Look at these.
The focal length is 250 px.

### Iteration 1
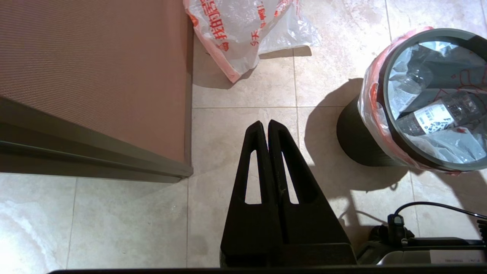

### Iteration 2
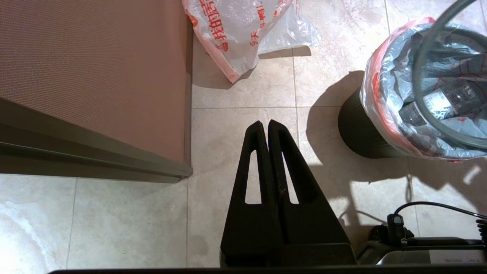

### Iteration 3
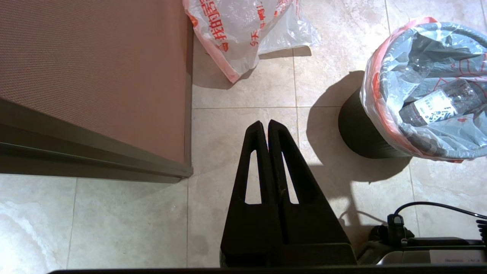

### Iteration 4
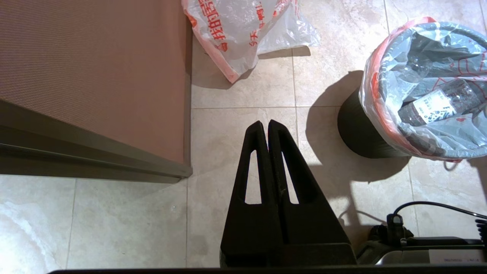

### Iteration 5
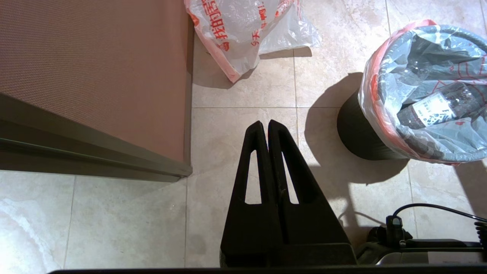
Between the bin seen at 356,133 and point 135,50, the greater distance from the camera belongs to the bin seen at 356,133.
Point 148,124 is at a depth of 14.4 inches.
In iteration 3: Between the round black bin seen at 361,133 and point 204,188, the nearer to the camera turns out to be the round black bin seen at 361,133.
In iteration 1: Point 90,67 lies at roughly 8.6 inches from the camera.
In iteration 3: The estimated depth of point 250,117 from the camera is 29.0 inches.
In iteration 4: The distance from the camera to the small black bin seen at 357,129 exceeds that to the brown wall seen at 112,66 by 13.2 inches.
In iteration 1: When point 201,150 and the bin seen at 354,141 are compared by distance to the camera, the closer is the bin seen at 354,141.
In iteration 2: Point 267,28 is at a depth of 25.0 inches.
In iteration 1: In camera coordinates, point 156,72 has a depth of 16.0 inches.
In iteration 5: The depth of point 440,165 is 27.6 inches.
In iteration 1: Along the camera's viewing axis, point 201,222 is 26.1 inches out.
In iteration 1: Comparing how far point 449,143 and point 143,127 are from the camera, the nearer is point 143,127.
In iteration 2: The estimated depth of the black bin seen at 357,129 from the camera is 23.3 inches.
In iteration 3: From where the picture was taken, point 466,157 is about 15.8 inches away.
